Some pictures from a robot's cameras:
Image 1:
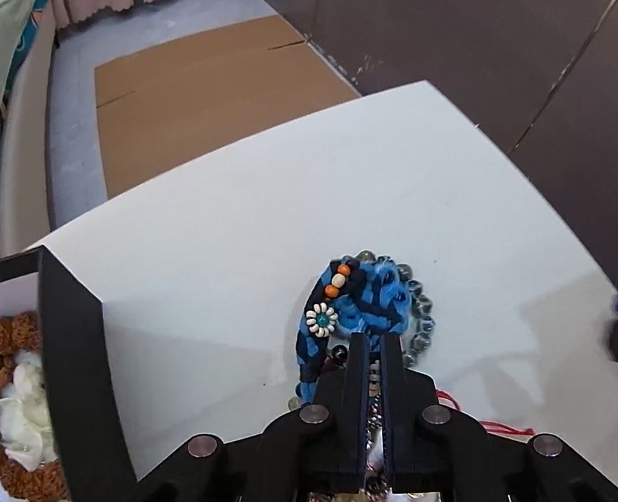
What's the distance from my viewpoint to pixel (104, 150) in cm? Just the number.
76.9
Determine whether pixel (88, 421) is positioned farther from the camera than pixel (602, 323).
no
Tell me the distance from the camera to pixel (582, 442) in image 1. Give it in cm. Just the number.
13.4
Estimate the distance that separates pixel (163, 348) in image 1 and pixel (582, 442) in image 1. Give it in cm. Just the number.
22.3
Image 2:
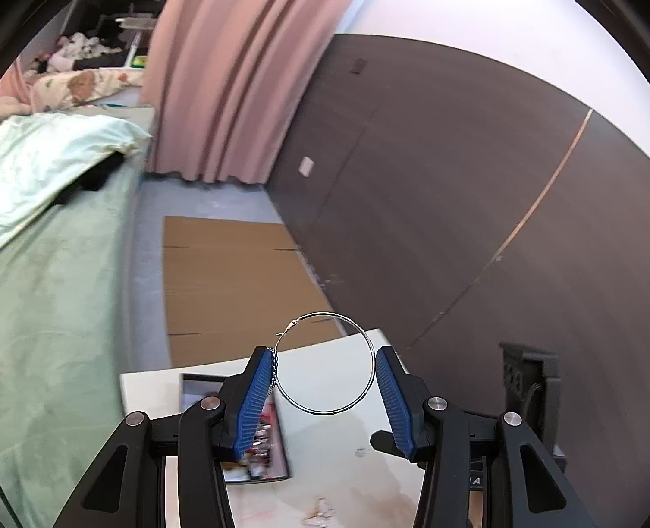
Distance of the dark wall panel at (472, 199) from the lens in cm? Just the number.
67.0
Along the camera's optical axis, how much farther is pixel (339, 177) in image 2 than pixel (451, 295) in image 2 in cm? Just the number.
42.0
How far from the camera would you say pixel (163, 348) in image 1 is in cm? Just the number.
15.4
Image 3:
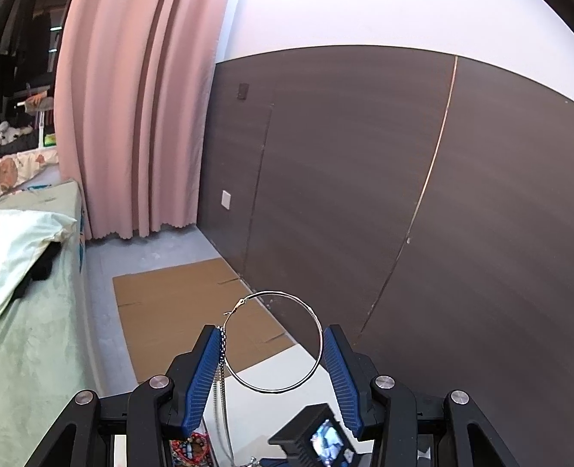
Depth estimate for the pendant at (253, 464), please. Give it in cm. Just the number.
28.3
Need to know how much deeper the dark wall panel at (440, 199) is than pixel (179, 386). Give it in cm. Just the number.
53.3
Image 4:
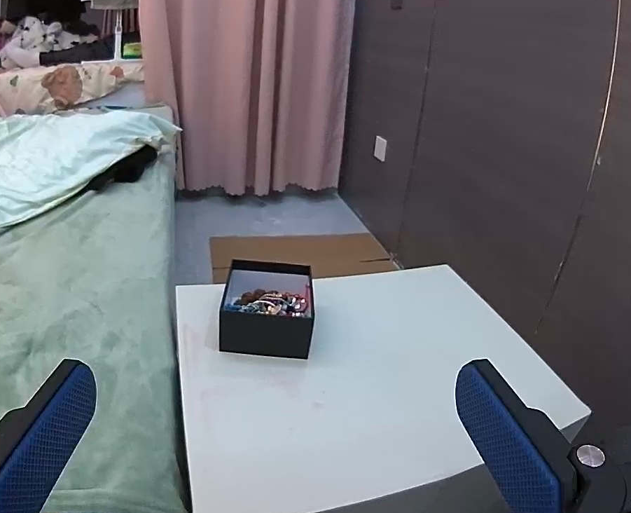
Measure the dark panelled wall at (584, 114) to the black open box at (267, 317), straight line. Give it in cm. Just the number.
76.9
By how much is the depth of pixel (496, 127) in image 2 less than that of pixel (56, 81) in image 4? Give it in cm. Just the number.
98.2
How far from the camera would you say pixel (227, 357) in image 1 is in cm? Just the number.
15.5
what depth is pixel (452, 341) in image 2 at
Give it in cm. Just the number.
70.5
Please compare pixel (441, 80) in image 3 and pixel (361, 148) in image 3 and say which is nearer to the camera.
pixel (441, 80) in image 3
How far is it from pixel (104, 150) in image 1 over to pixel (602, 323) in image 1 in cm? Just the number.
96.7
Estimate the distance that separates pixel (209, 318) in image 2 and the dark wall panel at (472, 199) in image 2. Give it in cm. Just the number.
92.7
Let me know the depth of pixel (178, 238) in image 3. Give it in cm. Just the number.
168.9
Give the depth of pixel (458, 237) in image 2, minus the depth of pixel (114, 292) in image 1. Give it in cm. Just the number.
54.5
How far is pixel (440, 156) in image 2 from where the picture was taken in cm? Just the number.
75.2
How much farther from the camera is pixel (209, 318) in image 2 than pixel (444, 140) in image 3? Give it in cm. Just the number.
28.5
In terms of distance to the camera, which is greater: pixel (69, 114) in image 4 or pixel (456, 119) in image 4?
pixel (69, 114) in image 4
